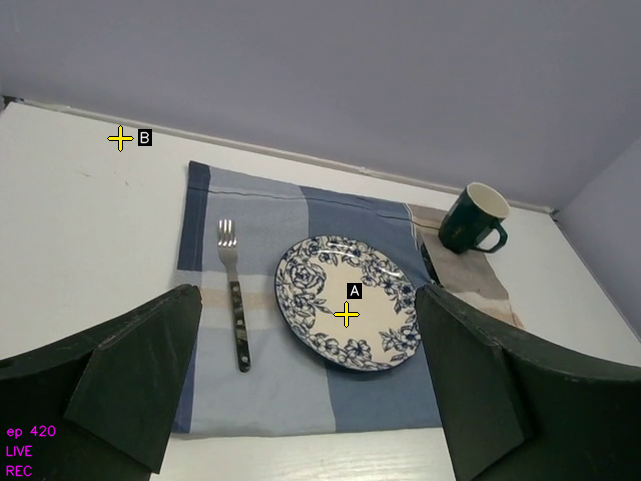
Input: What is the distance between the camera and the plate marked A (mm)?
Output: About 521 mm
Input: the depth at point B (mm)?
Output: About 605 mm
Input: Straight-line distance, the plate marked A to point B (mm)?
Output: About 439 mm
